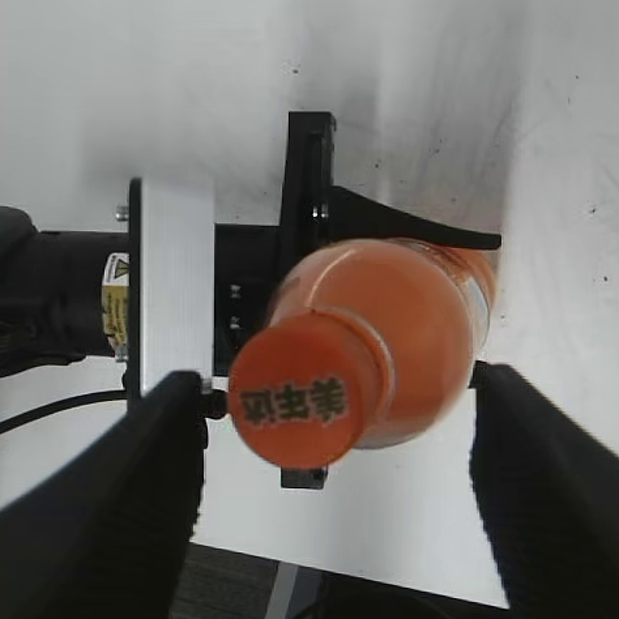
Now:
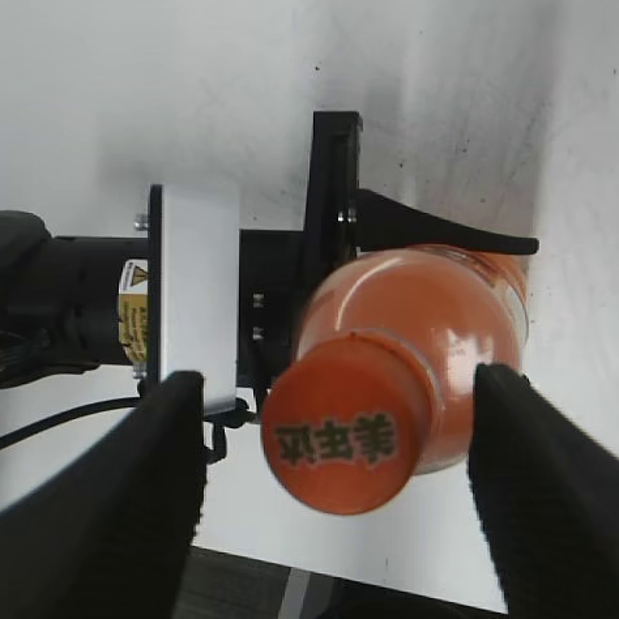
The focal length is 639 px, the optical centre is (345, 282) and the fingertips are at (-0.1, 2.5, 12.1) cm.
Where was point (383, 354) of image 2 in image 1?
[338, 328]
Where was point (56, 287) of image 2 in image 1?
[43, 279]
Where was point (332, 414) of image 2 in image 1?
[290, 379]
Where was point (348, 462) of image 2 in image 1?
[304, 421]
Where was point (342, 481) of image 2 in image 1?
[300, 438]
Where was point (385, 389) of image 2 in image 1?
[337, 356]
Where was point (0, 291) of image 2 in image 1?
out of view
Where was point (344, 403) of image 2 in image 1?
[302, 369]
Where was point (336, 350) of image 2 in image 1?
[295, 323]
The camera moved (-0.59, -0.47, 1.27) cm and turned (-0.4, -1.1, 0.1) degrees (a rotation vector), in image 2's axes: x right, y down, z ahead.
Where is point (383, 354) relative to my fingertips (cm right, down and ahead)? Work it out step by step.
In image 1: (338, 328)
Lens distortion: small
With the camera's turn undone = (338, 328) rotated by (0.4, 1.1, -0.1) degrees = (350, 324)
Parallax in x = 350 − 383 = -33 px
Pixels from centre = 350 − 345 = 5 px
Depth = (focal length × move right − pixels from centre × move ahead) ÷ parallax = (639 × (-0.59) − 5 × 1.27) ÷ (-33) = (-377.01 − 6.35) ÷ (-33) = -383.36 ÷ (-33) = 11.6 cm
Right of the camera = (x − centre x) × depth ÷ focal length = (383 − 345) × 11.6 ÷ 639 = 0.7 cm
Down from the camera = (y − centre y) × depth ÷ focal length = (354 − 282) × 11.6 ÷ 639 = 1.3 cm
From the fingertips = (right, down, depth) − fingertips = (0.7, 1.3, 11.6) − (-0.1, 2.5, 12.1) = (0.8, -1.2, -0.5) cm
Between the fingers? maybe
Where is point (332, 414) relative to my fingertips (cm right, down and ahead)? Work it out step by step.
In image 1: (290, 379)
Lens distortion: small
With the camera's turn undone = (290, 379) rotated by (0.4, 1.1, -0.1) degrees = (303, 374)
Parallax in y = 374 − 414 = -40 px
Pixels from centre = 374 − 282 = 92 px
Depth = (focal length × move down − pixels from centre × move ahead) ÷ parallax = (639 × (-0.47) − 92 × 1.27) ÷ (-40) = (-300.33 − 116.84) ÷ (-40) = -417.17 ÷ (-40) = 10.4 cm
Right of the camera = (x − centre x) × depth ÷ focal length = (332 − 345) × 10.4 ÷ 639 = -0.2 cm
Down from the camera = (y − centre y) × depth ÷ focal length = (414 − 282) × 10.4 ÷ 639 = 2.1 cm
From the fingertips = (right, down, depth) − fingertips = (-0.2, 2.1, 10.4) − (-0.1, 2.5, 12.1) = (-0.1, -0.4, -1.7) cm
Between the fingers? maybe
